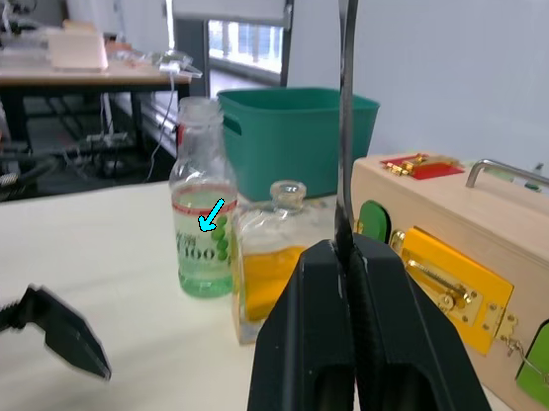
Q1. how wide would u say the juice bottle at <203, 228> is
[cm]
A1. 6.3

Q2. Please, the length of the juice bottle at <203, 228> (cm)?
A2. 19.9

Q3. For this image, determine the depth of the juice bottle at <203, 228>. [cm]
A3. 36.9

